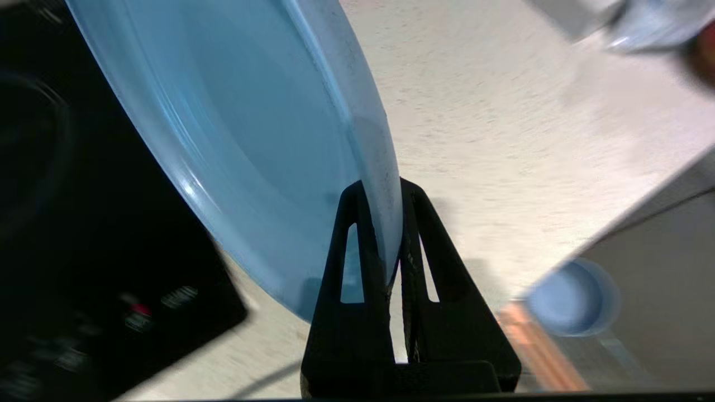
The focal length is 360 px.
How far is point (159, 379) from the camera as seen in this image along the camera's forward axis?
0.255 m

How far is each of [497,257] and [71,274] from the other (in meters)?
0.336

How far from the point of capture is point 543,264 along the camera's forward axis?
290 mm

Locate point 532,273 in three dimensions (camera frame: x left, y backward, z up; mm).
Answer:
(-138, -288, -55)

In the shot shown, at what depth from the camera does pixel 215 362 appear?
0.859ft

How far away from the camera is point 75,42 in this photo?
376mm

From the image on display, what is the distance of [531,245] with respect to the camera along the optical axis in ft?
0.968

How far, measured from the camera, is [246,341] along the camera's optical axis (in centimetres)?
26.8

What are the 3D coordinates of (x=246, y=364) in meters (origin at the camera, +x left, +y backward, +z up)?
(0.081, -0.262, -0.116)

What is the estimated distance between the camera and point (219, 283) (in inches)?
11.14

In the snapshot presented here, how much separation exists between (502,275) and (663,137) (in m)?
0.207

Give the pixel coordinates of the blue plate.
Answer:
(240, 128)

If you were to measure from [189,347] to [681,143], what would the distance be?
449mm

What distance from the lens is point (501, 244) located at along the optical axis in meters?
0.296
